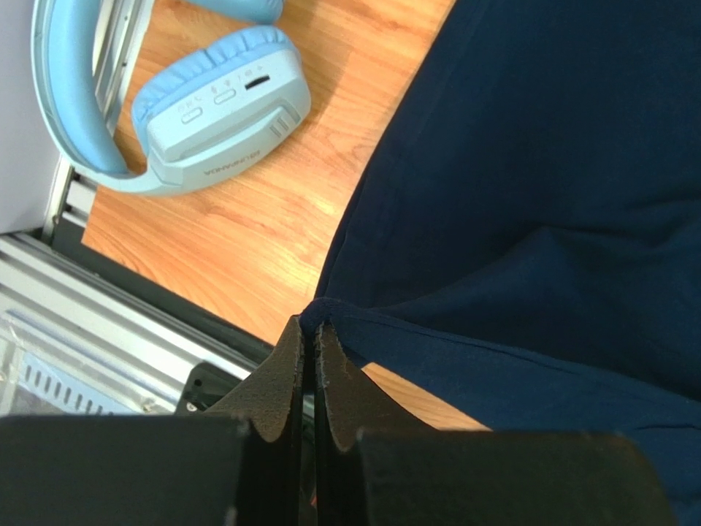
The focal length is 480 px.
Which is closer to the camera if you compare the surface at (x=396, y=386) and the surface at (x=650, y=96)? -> That's the surface at (x=650, y=96).
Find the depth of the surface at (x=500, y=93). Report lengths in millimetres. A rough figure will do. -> The surface at (x=500, y=93) sits about 313 mm away.
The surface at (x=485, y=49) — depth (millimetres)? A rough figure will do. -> Depth: 311 mm.
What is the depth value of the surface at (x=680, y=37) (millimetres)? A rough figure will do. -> Maybe 299 mm.
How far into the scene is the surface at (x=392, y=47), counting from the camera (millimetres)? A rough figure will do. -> Close to 322 mm.
